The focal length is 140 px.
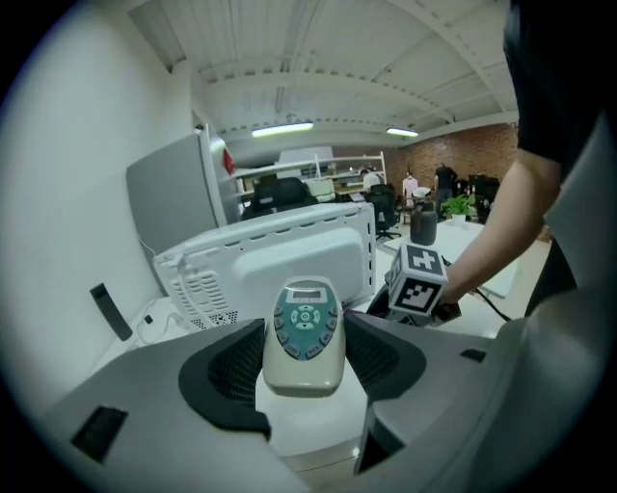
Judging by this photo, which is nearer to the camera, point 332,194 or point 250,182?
point 332,194

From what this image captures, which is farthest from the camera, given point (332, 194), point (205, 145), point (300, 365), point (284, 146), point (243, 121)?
point (284, 146)

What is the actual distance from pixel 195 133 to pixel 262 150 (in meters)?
3.233

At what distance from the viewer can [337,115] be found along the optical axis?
267.6 cm

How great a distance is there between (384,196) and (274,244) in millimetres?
2458

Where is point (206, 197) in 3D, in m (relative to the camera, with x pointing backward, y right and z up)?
(-0.587, -0.468, 0.217)

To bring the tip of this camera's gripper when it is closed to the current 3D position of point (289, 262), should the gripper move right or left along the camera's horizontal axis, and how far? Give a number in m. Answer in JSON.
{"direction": "left", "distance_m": 0.036}

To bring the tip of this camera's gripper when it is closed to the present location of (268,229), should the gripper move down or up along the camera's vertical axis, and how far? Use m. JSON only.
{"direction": "up", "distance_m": 0.078}

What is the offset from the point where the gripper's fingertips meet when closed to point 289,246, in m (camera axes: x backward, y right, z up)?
(-0.142, -0.038, 0.048)

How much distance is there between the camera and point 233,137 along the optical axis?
2.656 m

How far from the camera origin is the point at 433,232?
0.571 m

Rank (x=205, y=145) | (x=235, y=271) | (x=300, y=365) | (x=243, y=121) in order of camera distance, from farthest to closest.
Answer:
(x=243, y=121) > (x=205, y=145) > (x=235, y=271) > (x=300, y=365)

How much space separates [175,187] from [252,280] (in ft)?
2.288

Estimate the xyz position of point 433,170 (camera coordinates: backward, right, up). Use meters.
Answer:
(-3.265, 3.805, 2.203)

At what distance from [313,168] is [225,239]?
376.2 centimetres

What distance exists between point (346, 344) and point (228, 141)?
12.966 feet

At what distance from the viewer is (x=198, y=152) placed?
1.694 ft

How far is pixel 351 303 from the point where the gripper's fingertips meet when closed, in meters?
0.289

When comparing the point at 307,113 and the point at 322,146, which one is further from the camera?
the point at 322,146

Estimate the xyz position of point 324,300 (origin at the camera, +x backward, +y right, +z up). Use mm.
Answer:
(-90, 11, -37)

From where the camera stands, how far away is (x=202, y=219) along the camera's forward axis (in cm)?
60.8

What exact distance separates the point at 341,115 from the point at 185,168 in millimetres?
3699

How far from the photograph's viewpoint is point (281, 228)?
25.0 cm

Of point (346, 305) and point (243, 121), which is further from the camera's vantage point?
point (243, 121)

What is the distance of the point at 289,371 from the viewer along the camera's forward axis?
67 millimetres

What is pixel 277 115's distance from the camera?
2390 mm

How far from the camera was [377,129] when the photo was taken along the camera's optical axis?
3270 mm
